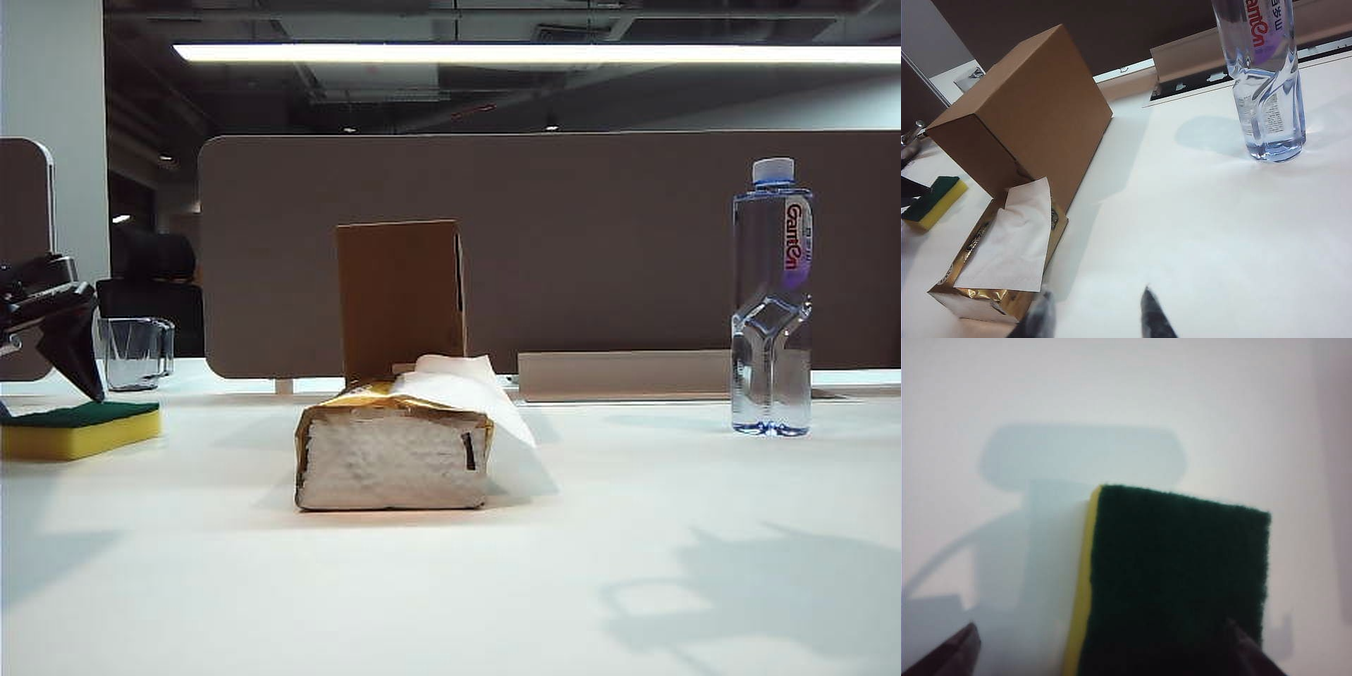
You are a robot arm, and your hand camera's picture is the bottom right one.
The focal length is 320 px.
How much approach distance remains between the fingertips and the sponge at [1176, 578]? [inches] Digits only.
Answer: 0.9
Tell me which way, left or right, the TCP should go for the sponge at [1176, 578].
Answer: right
